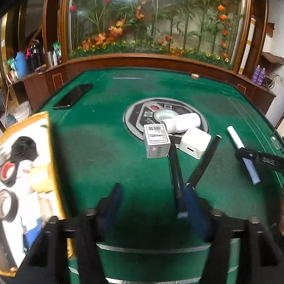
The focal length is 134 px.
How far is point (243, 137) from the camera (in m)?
0.283
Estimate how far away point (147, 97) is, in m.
0.360
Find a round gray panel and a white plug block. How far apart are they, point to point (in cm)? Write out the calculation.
Round gray panel: at (133, 115), depth ≈ 29.3 cm
White plug block: at (195, 140), depth ≈ 22.1 cm
Gap in the image plane ≈ 13.2 cm
Depth gap = 29.3 - 22.1 = 7.2 cm
Distance = sqrt(gap in the image plane^2 + depth gap^2) = sqrt(13.2^2 + 7.2^2) = 15.0 cm
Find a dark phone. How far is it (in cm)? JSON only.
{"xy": [73, 95], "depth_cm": 33.8}
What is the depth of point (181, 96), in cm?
38.2
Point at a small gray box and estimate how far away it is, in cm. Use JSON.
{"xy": [157, 142], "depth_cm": 19.7}
